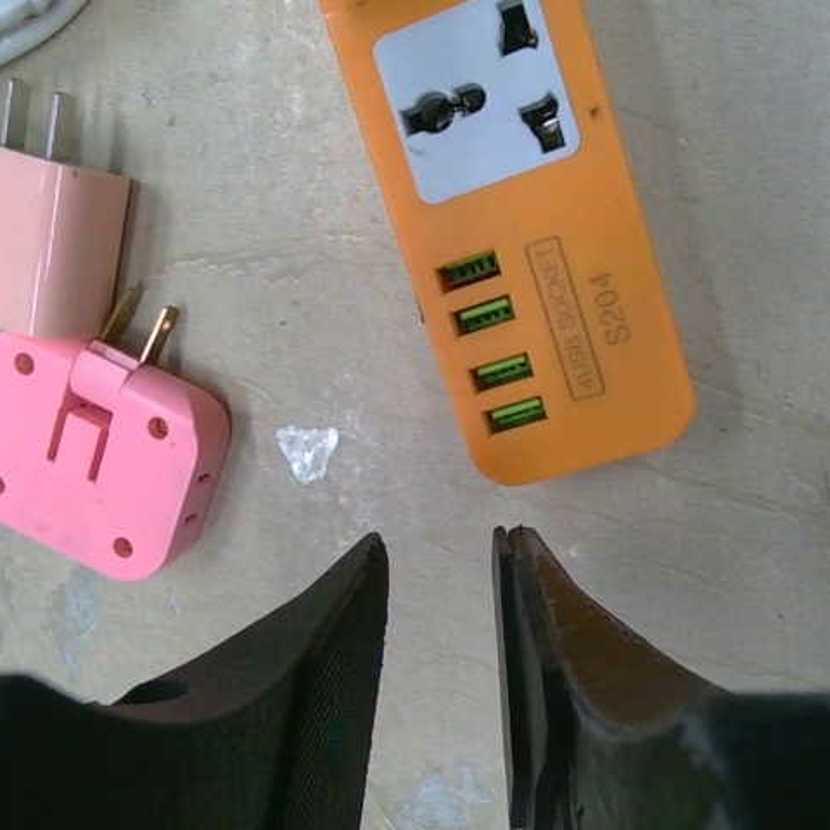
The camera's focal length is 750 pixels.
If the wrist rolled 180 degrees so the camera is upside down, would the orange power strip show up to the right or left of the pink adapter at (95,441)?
left
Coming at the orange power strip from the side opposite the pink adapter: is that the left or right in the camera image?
right
